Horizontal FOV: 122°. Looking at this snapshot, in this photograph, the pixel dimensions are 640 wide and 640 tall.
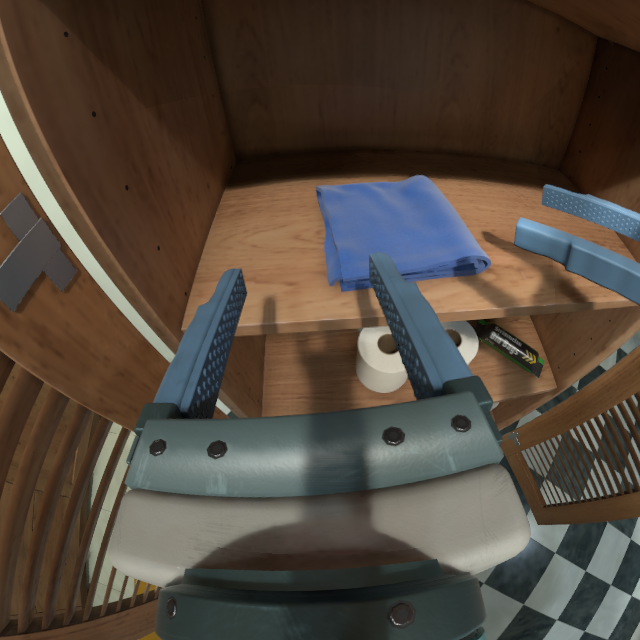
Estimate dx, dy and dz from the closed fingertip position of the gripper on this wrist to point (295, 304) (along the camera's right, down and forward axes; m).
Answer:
(-0.015, 0.012, 0.107)

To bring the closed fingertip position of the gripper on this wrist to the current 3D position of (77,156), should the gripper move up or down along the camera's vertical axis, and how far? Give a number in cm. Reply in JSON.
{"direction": "up", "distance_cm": 7.2}

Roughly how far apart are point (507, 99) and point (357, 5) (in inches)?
11.60

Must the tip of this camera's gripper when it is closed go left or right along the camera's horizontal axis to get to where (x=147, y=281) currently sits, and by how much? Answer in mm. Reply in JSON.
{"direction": "left", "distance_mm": 130}

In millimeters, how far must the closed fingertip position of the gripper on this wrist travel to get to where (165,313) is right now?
149

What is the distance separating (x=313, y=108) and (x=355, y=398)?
20.57 inches

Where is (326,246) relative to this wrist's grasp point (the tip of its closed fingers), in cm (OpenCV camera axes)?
(1.4, -4.8, 12.9)

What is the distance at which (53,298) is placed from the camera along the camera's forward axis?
0.391ft

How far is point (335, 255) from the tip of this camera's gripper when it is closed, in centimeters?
12.4

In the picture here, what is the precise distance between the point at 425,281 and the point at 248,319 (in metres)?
0.173

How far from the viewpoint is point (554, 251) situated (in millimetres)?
134

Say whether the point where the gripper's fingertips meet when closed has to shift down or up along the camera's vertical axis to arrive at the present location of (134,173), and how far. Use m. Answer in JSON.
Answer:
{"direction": "up", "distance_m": 0.088}

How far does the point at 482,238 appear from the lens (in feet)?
1.028

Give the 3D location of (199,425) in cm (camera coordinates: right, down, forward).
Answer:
(-2.8, 2.4, 6.2)

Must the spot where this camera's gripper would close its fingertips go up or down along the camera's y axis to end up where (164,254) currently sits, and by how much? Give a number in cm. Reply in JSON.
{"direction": "up", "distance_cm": 3.2}

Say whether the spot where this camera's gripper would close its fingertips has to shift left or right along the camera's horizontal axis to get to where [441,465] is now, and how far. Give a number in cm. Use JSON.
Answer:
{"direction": "right", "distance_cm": 3.1}

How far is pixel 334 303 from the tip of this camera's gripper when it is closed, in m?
0.107

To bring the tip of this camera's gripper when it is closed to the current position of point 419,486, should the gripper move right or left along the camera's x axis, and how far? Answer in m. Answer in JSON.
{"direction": "right", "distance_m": 0.026}

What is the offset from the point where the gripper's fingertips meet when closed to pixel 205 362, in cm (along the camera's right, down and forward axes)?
(-3.2, 4.1, -6.8)

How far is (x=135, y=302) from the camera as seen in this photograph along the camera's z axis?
209 millimetres
